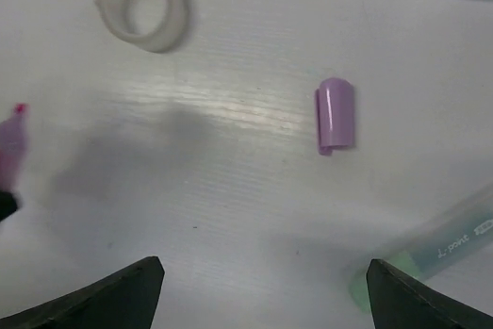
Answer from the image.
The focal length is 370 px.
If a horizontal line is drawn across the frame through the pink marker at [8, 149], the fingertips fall below it.
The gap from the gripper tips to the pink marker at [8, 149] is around 19 centimetres.
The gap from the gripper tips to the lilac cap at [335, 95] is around 12 centimetres.
